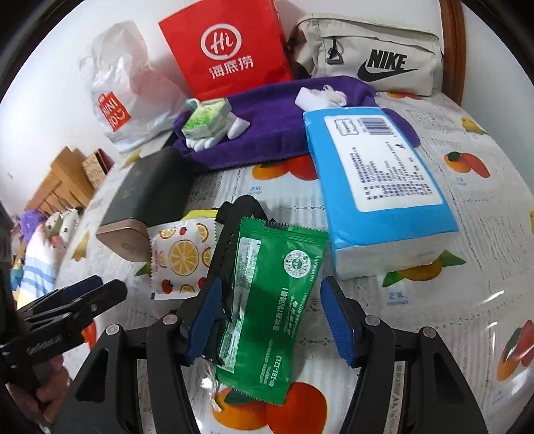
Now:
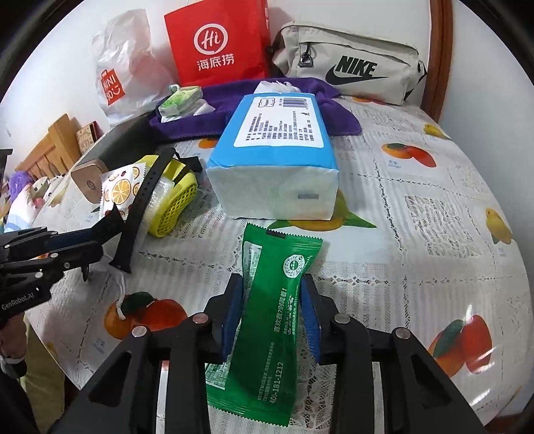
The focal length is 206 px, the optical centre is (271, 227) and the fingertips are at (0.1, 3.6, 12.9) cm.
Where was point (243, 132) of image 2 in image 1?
[355, 183]
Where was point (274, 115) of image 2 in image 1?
[371, 150]
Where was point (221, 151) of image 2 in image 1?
[343, 218]
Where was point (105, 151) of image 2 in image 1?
[139, 203]
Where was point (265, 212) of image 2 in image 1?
[377, 269]
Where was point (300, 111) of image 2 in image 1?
[393, 142]
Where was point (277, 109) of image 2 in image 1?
[366, 139]
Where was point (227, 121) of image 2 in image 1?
[283, 143]
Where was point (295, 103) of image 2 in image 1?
[378, 128]
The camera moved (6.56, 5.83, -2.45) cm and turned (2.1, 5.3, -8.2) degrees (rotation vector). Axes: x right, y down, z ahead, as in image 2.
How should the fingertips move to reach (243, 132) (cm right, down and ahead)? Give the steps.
In image 1: (355, 183)
Lens distortion: too large to triangulate
Depth ≈ 14.8 cm
Right of the camera ≈ -2.2 cm
Down from the camera ≈ -7.5 cm
From the fingertips = (right, down, depth) − fingertips = (-2.2, -7.5, 14.8) − (0.1, 3.6, 12.9) = (-2.3, -11.1, 1.9) cm
Would closing now pinch that exact spot? no
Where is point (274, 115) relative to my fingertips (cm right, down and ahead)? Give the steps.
In image 1: (371, 150)
Lens distortion: too large to triangulate
Depth ≈ 16.4 cm
Right of the camera ≈ 0.2 cm
Down from the camera ≈ -10.0 cm
From the fingertips = (right, down, depth) − fingertips = (0.2, -10.0, 16.4) − (0.1, 3.6, 12.9) = (0.1, -13.6, 3.5) cm
Would closing now pinch that exact spot? no
